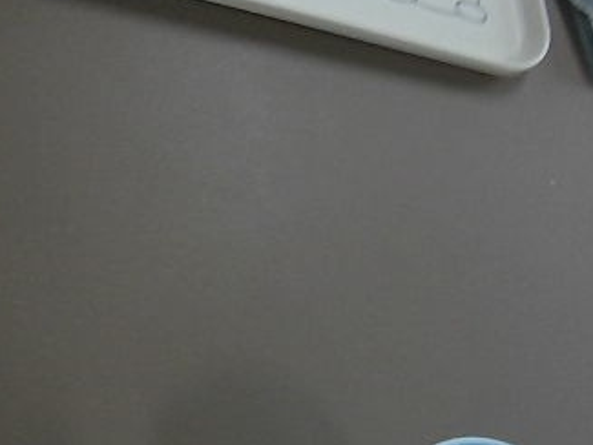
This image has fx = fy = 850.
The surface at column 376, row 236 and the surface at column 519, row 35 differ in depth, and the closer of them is the surface at column 376, row 236.
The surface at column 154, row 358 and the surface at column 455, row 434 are 12.3 centimetres apart.
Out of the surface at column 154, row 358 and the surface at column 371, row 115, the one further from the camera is the surface at column 371, row 115.
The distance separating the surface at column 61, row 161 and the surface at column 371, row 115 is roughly 14.0 centimetres.
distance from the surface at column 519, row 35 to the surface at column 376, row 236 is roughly 15.5 centimetres
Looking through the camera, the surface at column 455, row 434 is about 33.1 centimetres away.
